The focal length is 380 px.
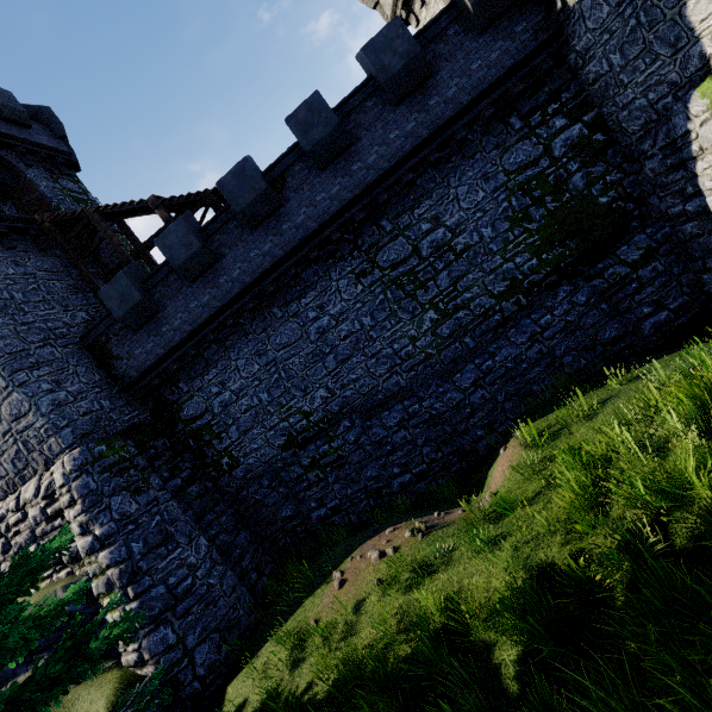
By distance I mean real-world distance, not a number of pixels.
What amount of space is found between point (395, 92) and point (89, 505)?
15541mm

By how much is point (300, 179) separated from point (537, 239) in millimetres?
8091

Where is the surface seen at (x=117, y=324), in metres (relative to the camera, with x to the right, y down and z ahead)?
(-9.12, -1.22, 14.40)

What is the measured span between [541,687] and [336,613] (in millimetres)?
5409

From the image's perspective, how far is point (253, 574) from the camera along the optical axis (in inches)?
541

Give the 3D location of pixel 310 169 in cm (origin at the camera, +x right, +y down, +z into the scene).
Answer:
(-152, -617, 1254)

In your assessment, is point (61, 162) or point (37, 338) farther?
point (61, 162)

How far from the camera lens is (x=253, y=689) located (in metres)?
9.07

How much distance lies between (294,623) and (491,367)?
9.54m

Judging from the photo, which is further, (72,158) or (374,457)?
(72,158)

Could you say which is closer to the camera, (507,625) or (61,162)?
(507,625)

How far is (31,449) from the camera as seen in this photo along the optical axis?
1270 centimetres

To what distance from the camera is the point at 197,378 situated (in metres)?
15.0

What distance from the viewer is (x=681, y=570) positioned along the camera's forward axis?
432 cm

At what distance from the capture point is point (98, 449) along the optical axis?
12208mm

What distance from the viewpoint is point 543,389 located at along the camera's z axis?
1275 cm

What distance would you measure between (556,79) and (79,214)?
1826cm

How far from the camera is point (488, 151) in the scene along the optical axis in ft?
40.3

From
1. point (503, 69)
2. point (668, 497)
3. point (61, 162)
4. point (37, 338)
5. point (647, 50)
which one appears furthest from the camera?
point (61, 162)

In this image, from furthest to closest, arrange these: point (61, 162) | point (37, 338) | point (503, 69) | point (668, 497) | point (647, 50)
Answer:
1. point (61, 162)
2. point (37, 338)
3. point (503, 69)
4. point (647, 50)
5. point (668, 497)

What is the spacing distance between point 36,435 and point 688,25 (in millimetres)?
20995

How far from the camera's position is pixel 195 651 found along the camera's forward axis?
10.4 meters

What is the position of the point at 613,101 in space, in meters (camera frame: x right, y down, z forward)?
(7.50, -7.41, 11.18)
